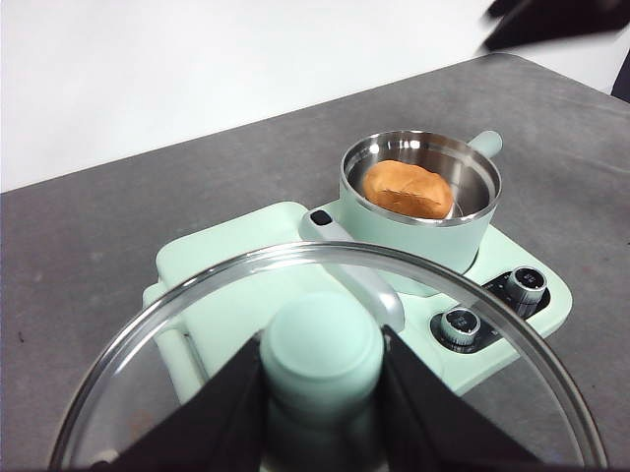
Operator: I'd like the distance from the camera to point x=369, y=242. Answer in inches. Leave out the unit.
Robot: 17.0
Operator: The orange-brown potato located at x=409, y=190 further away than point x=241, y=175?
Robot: no
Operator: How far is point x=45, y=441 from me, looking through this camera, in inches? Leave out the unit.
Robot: 15.2
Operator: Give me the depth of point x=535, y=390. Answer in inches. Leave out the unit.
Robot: 16.8
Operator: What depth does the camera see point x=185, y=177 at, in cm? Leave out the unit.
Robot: 67.2
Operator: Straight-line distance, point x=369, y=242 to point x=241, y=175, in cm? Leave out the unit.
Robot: 30.9
